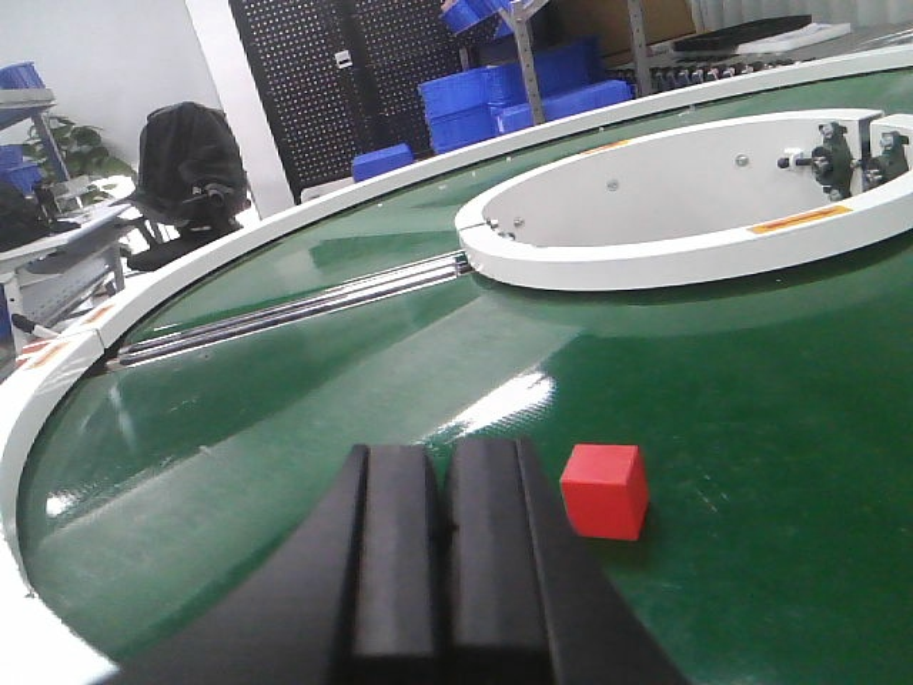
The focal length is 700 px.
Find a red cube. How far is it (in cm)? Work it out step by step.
Position in the image: (607, 490)
Edge pixels: (604, 444), (604, 538)
Apparent size = 538 - 444 = 94 px
Real size ≈ 4.8 cm
Depth = focal length × real size / apparent size = 700 × 4.8 / 94 = 35.7 cm
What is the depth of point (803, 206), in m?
1.038
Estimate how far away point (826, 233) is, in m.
0.602
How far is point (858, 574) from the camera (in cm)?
30.6
